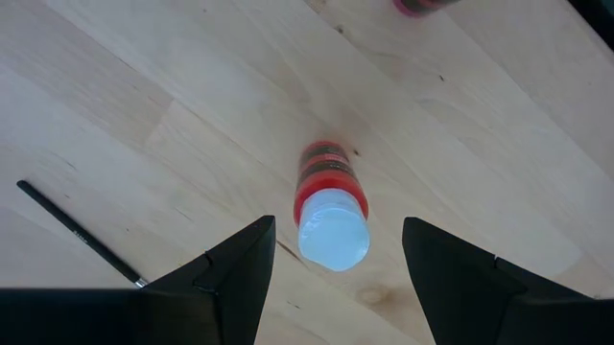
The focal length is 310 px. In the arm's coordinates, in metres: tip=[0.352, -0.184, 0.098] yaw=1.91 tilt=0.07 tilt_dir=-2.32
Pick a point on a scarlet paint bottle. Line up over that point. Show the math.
Scarlet paint bottle: at (326, 205)
Going straight down, the gripper lands at: (337, 224)
Gap right in the image ≈ -0.005 m
Gap up in the image ≈ 0.005 m
Image right, in the arm's axes = (cos(yaw), sin(yaw)) = (cos(1.91), sin(1.91)) = (-0.333, 0.943)
Image up, in the arm's axes = (-sin(yaw), cos(yaw)) = (-0.943, -0.333)
Move = gap right · image right + gap up · image up = -0.005 · (-0.333, 0.943) + 0.005 · (-0.943, -0.333) = (-0.003, -0.006) m
Target = tip + move = (0.352, -0.184) + (-0.003, -0.006) = (0.349, -0.190) m
Length of the move = √((-0.003)² + (-0.006)²) = 0.007 m
Lined up before the move (within 0.02 m)? 0.007 < 0.02, so yes
